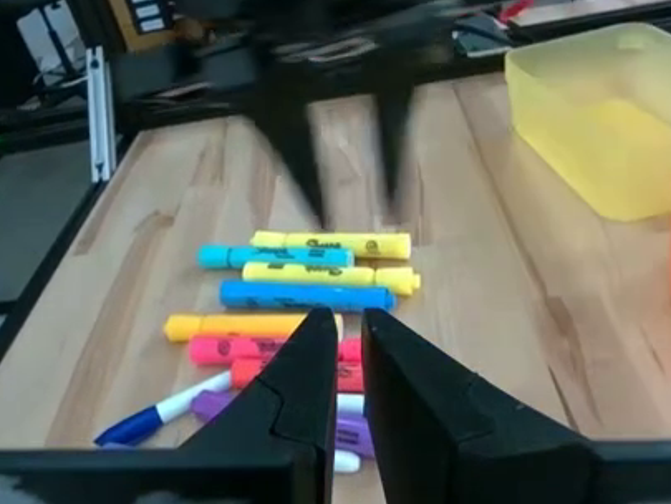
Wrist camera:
Depth to the surface at 391,395, please. A rough figure will do.
8 cm
Determine whether the surface at 464,241 is located at a distance greater than 90 cm from the camera. Return a boolean.
False
dist the surface at 231,463 to the surface at 391,395? A rough figure will do.
5 cm
Camera distance of the surface at 255,398? A rough figure will do.
7 cm
Need depth of the surface at 448,418 from the camera. A rough figure will do.
7 cm
Estimate how far from the lens the surface at 158,312 is. A rough figure will do.
39 cm
From where the camera stands, is the surface at 477,188 or the surface at 231,463 closer?
The surface at 231,463
Compute the norm of the vector from the surface at 448,418 to the surface at 158,312. A rough figure will do.
35 cm
